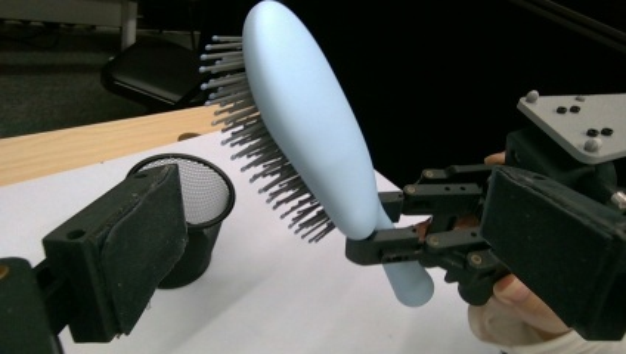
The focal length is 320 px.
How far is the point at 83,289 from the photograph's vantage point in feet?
0.195

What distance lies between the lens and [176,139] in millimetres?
502

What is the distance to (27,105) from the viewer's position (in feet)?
4.128

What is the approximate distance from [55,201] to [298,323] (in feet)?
0.918

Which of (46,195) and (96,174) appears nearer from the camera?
(46,195)

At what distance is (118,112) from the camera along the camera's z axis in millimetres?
1431

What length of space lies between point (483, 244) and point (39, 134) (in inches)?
19.93

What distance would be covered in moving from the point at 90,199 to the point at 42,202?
0.132ft

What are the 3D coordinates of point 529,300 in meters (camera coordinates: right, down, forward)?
(0.122, 0.069, 0.178)

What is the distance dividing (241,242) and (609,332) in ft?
1.137

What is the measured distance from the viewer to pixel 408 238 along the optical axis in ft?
0.579

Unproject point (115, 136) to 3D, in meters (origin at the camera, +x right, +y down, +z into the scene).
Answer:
(-0.282, -0.058, 0.456)

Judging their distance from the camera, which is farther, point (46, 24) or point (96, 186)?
point (46, 24)

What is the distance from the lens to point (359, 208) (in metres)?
0.147

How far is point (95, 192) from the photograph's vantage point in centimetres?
35.1

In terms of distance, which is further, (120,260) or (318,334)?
(318,334)

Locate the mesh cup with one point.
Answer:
(194, 193)

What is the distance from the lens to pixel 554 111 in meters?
0.164
